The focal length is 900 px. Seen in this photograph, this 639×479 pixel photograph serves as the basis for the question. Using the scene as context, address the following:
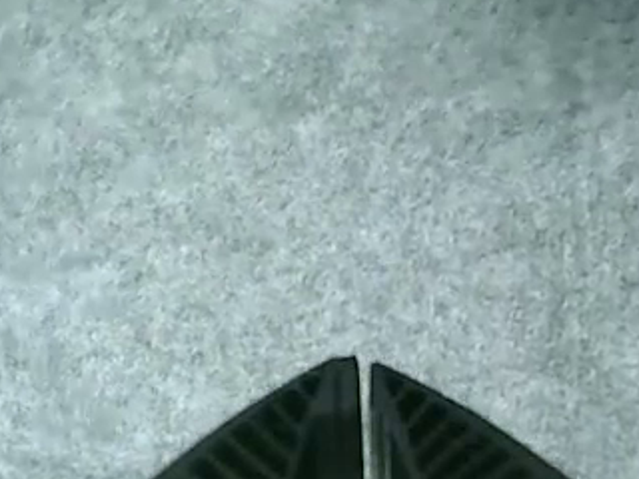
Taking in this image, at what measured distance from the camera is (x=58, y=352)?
0.24 meters

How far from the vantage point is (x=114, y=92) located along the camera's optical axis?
219 millimetres

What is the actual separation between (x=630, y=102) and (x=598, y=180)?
0.02 m

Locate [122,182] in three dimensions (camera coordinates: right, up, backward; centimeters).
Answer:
(-4.8, 1.4, -22.6)

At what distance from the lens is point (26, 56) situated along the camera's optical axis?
0.726ft

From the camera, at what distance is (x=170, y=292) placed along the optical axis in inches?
9.13

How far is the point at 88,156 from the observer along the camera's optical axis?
22.5cm

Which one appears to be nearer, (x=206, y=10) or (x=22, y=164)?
(x=206, y=10)

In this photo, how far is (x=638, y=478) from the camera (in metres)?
0.22

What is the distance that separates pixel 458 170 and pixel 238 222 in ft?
0.18

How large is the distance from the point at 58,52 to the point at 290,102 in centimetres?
5.6

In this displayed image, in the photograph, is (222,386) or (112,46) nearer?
(112,46)

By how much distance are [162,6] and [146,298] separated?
7.2 cm

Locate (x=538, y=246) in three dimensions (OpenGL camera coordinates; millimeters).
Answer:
(51, -2, -208)

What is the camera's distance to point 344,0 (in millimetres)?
201

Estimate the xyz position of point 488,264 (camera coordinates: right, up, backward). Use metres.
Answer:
(0.040, -0.006, -0.212)

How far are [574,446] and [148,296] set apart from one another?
0.11 metres

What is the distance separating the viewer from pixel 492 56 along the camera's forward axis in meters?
0.20

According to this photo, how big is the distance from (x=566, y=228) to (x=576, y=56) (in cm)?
4.0

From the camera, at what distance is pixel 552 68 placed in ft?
0.64

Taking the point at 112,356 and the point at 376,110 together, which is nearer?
the point at 376,110
